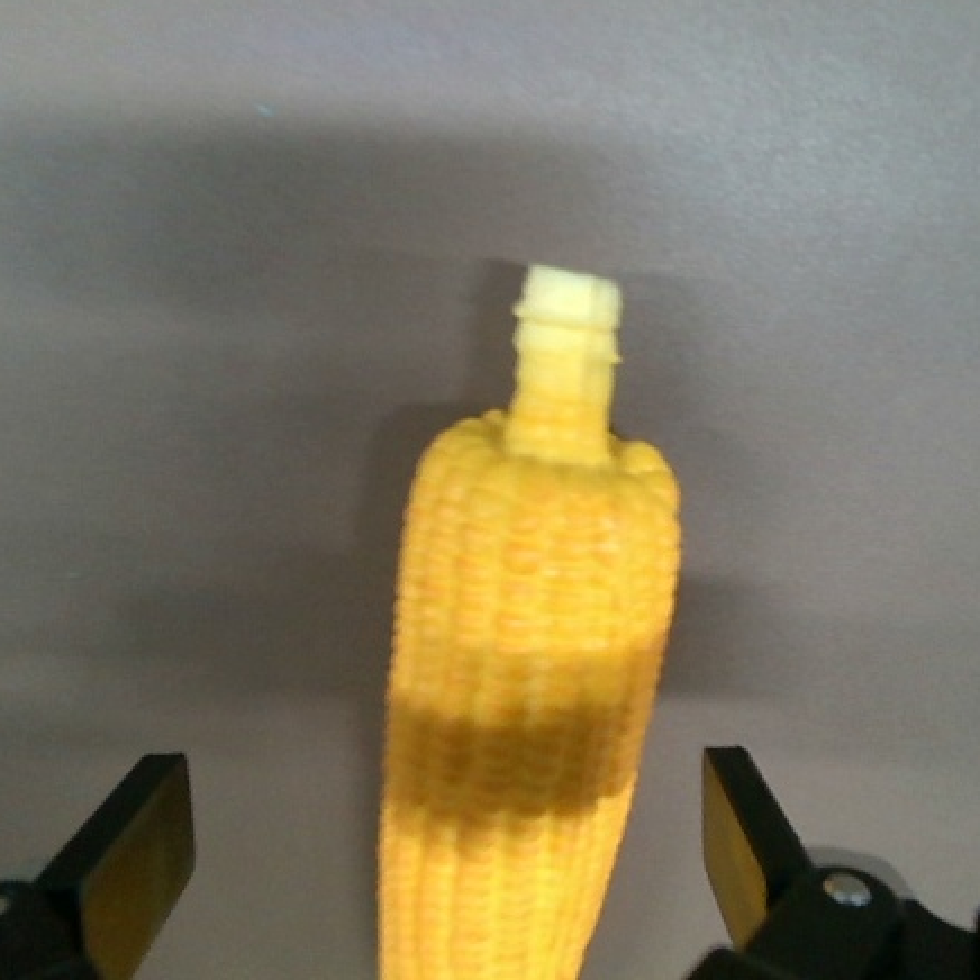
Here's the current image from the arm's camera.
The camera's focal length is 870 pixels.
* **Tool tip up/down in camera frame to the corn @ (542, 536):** up
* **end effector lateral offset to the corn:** 1.7 cm to the right
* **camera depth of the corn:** 14.4 cm
